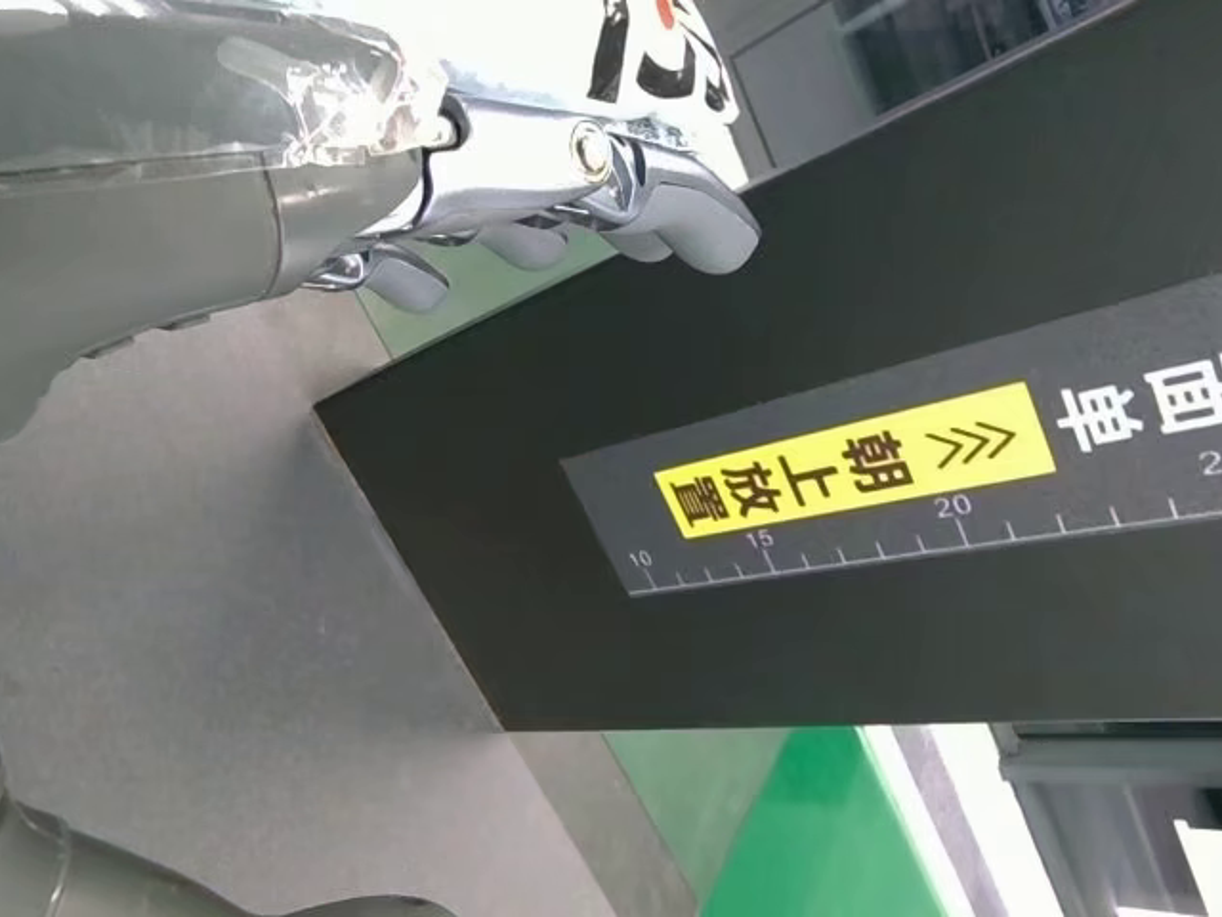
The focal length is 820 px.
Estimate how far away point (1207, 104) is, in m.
0.119
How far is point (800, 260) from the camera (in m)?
0.160
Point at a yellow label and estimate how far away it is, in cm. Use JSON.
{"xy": [959, 444], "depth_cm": 15.9}
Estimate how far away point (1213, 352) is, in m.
0.131
